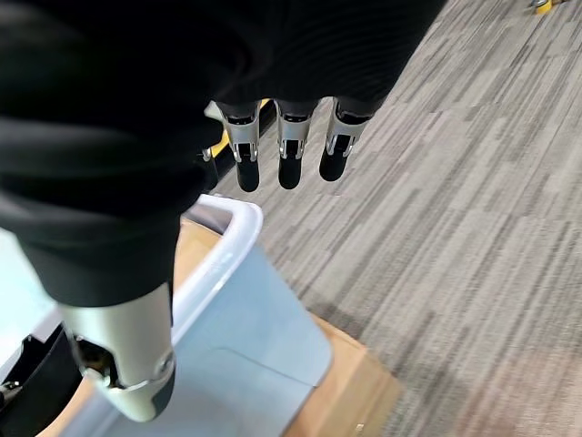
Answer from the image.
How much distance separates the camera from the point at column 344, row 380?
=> 39 centimeters.
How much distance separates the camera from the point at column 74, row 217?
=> 5 centimeters.
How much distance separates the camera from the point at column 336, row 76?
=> 8 centimeters.
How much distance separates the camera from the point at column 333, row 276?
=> 76 centimeters.
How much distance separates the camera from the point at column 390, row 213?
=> 80 centimeters.
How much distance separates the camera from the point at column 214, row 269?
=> 23 centimeters.
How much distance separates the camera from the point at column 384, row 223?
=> 79 centimeters.
